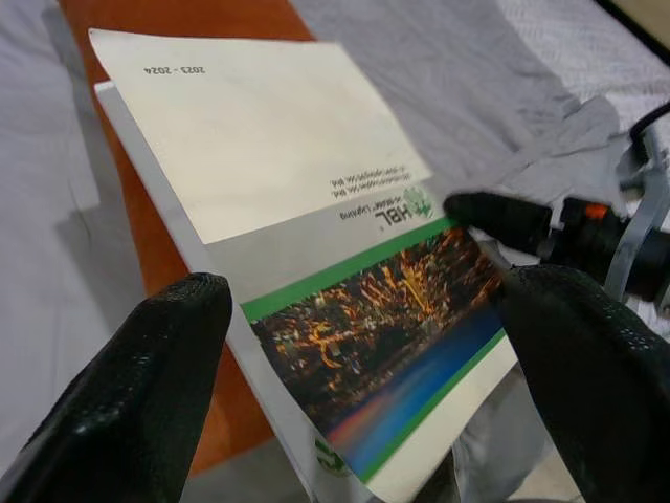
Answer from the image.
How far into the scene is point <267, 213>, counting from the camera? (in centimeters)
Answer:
The camera is 23.0 cm from point <267, 213>.
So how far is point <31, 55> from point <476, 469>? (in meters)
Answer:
Estimated: 0.520 m.
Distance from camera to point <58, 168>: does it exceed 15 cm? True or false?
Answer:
true
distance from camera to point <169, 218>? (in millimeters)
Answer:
Close to 206 mm.
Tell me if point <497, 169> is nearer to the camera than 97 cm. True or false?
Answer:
true
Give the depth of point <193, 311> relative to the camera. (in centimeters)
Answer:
Depth: 7.8 cm.
